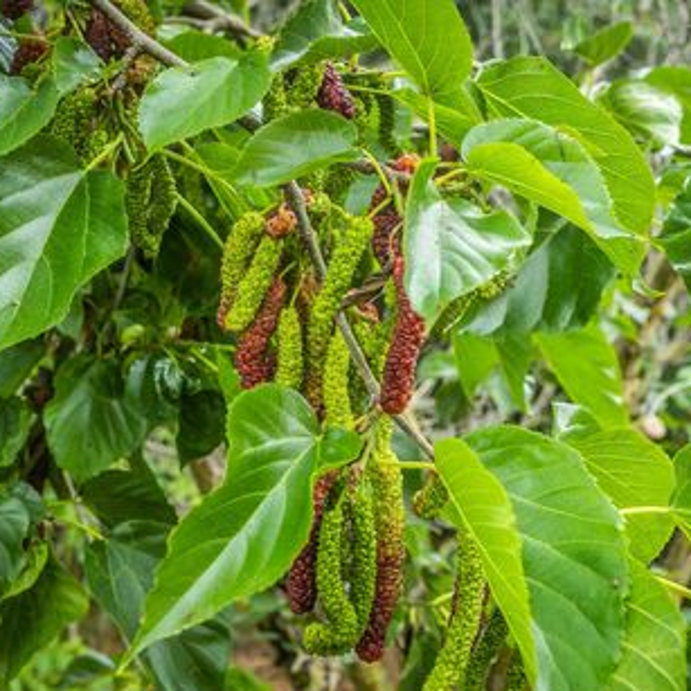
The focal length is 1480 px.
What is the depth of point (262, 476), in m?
0.500
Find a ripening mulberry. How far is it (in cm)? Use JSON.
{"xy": [386, 543], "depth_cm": 51.6}
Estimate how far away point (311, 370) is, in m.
0.545
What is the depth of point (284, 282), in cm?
56.6
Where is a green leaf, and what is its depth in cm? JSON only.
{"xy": [494, 543], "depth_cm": 45.8}
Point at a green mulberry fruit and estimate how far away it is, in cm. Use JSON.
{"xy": [289, 347], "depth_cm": 53.6}
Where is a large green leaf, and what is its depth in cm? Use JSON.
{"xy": [244, 514], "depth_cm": 49.1}
